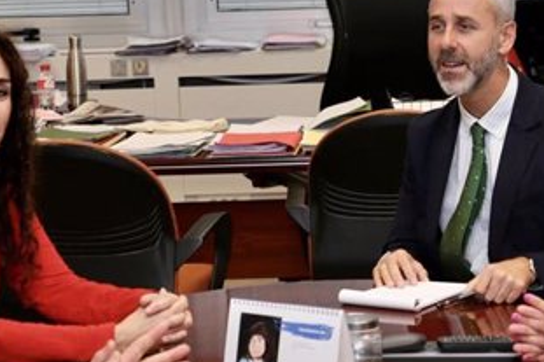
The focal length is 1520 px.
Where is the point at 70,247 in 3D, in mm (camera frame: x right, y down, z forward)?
(-518, 172, 3979)

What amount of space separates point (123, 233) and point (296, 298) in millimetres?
1113

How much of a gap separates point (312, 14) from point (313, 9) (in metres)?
0.03

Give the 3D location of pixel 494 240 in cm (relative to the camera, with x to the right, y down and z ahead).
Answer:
(49, 13, 337)

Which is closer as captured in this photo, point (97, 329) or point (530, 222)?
point (97, 329)

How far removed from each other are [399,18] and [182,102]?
5.98ft

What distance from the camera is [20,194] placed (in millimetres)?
3087

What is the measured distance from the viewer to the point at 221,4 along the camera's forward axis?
7244mm

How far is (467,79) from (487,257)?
0.41 m

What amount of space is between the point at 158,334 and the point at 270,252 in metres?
2.81

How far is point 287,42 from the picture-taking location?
6.82m

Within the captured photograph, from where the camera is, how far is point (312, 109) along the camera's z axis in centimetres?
678

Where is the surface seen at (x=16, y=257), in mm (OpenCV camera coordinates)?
(-498, 151, 3024)

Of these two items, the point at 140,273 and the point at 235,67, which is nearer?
the point at 140,273

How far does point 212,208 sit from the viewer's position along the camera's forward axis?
5.08 m

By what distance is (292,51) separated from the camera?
682cm

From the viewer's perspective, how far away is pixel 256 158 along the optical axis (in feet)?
14.8

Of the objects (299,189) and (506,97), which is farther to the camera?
(299,189)

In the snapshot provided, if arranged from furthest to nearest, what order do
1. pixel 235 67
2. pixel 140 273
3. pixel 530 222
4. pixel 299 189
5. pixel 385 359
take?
pixel 235 67, pixel 299 189, pixel 140 273, pixel 530 222, pixel 385 359

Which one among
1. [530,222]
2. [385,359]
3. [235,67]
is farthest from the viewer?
[235,67]

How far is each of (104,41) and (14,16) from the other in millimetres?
444

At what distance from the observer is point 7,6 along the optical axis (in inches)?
289

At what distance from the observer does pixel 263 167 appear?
14.7 feet
